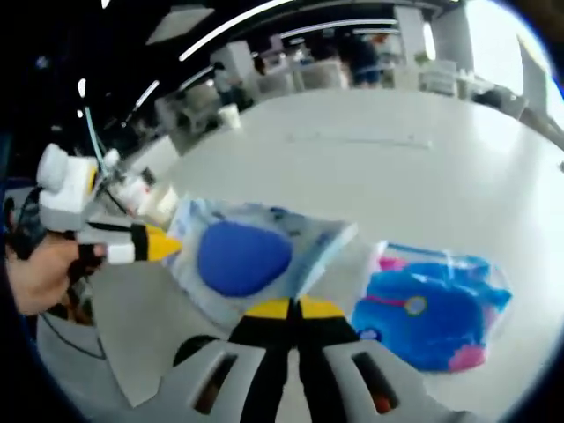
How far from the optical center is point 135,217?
22.4cm

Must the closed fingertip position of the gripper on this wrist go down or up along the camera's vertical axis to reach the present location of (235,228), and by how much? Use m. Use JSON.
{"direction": "up", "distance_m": 0.041}

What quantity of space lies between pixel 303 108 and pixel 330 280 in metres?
0.59

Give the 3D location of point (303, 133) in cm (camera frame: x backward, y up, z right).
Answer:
(-40.0, 18.8, 3.0)

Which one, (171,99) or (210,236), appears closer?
(210,236)

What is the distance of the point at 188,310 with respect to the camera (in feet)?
0.55

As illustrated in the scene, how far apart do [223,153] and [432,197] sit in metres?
0.47

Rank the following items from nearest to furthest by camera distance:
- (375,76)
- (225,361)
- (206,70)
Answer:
(225,361) < (375,76) < (206,70)

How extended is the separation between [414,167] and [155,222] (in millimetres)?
371

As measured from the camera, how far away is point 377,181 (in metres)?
0.23

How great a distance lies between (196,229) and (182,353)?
0.15 metres

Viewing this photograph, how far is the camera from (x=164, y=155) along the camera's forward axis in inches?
61.23

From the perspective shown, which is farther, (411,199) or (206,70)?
(206,70)

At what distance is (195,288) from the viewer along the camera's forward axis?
172 mm

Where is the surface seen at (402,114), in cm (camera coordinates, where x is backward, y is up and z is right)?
(-37.7, 26.8, 29.5)

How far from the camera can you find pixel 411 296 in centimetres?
10.4

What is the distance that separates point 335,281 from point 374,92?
2.561ft

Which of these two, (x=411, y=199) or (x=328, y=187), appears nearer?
(x=411, y=199)

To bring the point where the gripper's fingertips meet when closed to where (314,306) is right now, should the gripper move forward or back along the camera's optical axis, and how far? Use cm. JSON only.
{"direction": "back", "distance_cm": 3.2}

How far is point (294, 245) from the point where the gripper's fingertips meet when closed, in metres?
0.05

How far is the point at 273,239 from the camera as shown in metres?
0.18

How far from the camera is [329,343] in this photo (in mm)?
63

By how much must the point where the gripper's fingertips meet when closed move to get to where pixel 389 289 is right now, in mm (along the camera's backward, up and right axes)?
(20, 6, 55)

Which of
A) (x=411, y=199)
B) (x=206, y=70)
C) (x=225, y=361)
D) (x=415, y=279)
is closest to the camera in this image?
(x=225, y=361)

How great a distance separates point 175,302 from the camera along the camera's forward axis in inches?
7.02

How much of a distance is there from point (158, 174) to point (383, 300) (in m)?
2.09

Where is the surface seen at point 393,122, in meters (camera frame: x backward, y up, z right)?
(-0.349, 0.218, 0.239)
